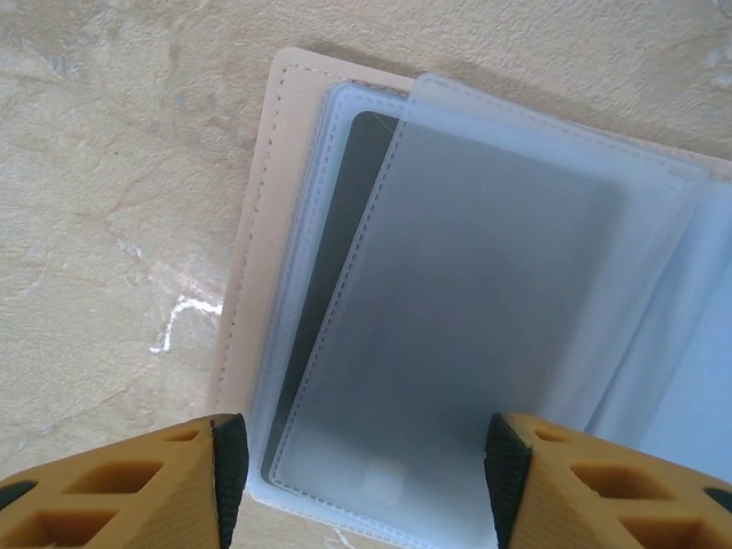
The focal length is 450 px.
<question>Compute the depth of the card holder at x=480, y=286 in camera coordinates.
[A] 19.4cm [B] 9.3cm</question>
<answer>B</answer>
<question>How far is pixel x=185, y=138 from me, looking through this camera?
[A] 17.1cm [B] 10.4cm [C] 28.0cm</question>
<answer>B</answer>
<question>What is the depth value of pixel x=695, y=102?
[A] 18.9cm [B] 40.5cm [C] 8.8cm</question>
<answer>C</answer>
